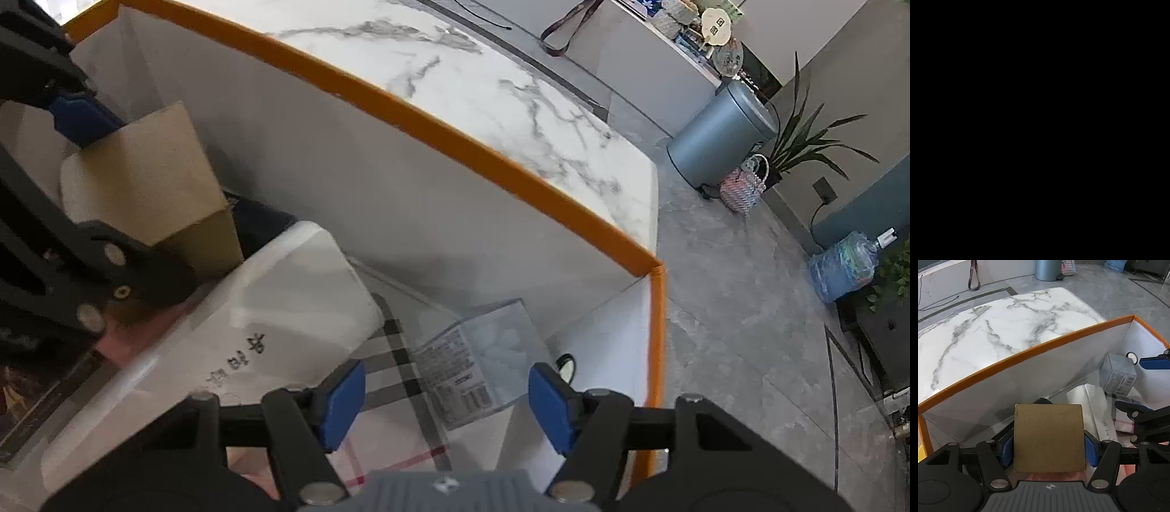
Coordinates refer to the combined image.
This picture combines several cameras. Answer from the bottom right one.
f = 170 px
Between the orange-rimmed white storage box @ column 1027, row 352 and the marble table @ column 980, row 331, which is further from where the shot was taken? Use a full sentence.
Between the marble table @ column 980, row 331 and the orange-rimmed white storage box @ column 1027, row 352, the one lying at greater depth is the marble table.

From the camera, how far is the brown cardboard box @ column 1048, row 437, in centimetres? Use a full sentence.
From where the picture was taken, the brown cardboard box @ column 1048, row 437 is about 12.6 centimetres away.

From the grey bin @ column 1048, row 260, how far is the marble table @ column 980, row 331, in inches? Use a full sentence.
The distance from the grey bin @ column 1048, row 260 to the marble table @ column 980, row 331 is 51.5 inches.

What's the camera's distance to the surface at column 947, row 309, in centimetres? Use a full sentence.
From where the picture was taken, the surface at column 947, row 309 is about 109.3 centimetres away.

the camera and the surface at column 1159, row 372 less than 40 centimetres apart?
yes

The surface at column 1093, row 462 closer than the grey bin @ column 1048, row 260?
yes

